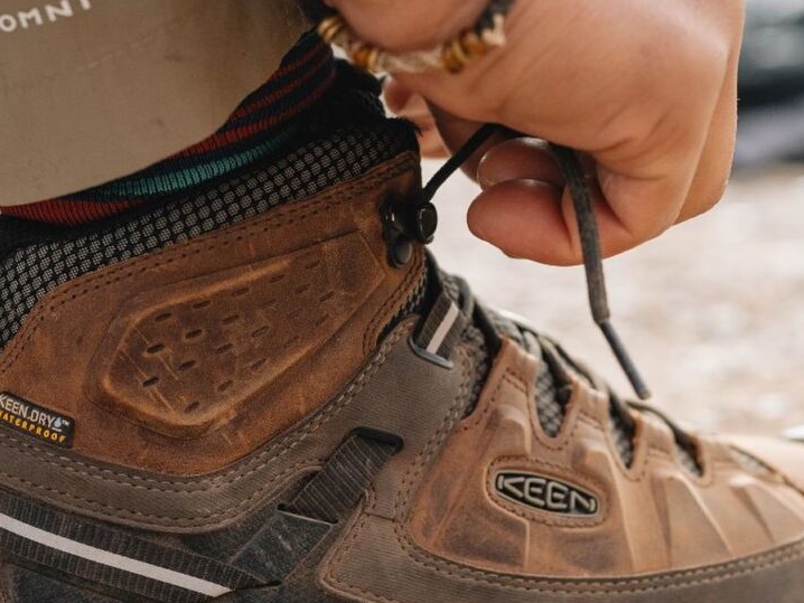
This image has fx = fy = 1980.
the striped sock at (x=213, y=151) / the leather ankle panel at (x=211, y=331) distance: 5.3 centimetres
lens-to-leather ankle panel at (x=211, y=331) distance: 56.8 centimetres
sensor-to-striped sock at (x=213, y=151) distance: 57.7 centimetres
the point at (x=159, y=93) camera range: 54.3 centimetres
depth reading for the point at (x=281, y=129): 59.0 centimetres
